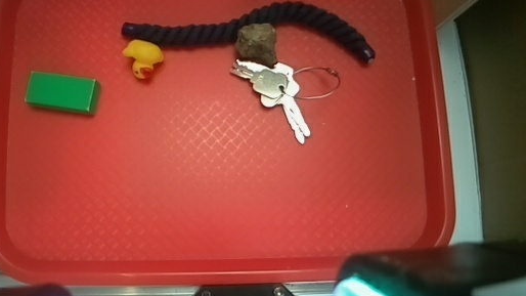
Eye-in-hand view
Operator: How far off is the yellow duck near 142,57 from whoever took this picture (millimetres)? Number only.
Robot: 279
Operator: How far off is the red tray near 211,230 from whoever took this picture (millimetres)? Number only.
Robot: 289
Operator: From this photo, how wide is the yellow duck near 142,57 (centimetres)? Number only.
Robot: 2.9
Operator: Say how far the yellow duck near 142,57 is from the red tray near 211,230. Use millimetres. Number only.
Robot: 156
